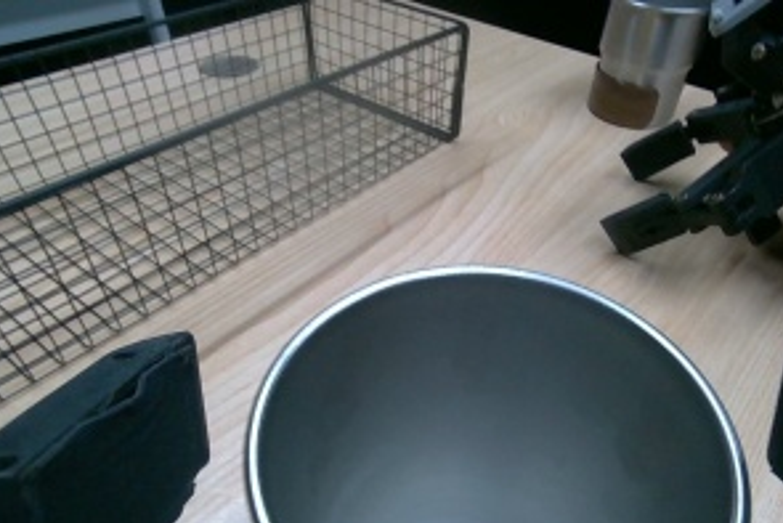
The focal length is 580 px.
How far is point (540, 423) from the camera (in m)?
0.149
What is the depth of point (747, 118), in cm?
30.1
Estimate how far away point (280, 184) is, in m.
0.354
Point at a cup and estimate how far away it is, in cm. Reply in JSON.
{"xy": [489, 449], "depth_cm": 16.0}
